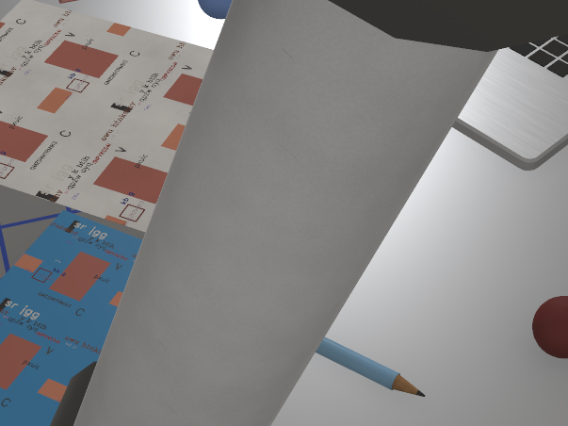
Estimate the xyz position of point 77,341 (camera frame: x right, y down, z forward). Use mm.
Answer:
(-130, 81, 771)

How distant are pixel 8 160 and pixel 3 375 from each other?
0.713ft

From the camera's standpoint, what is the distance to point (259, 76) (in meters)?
0.30

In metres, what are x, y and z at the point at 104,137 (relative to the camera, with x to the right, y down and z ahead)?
(-0.138, -0.058, 0.934)

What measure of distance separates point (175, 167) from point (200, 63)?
0.66 m

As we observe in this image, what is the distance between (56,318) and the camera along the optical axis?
0.78 meters

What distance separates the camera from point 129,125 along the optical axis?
0.94 metres

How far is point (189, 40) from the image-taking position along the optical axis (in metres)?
1.02

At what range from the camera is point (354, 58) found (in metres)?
0.28

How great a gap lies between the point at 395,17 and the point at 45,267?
0.60m

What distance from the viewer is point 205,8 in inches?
40.47

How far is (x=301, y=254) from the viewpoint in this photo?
13.09 inches

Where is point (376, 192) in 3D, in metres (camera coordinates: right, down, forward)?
(0.024, -0.005, 0.318)

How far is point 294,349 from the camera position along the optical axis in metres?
0.37

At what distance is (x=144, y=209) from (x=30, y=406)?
19.3 centimetres

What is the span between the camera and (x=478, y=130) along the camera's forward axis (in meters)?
0.93
